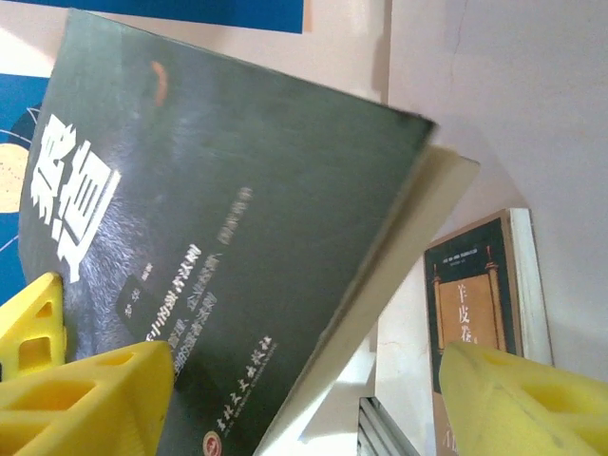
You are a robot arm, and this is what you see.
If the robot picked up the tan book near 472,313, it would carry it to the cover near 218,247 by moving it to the left in the frame.
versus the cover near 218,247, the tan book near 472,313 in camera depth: farther
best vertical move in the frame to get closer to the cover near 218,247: up
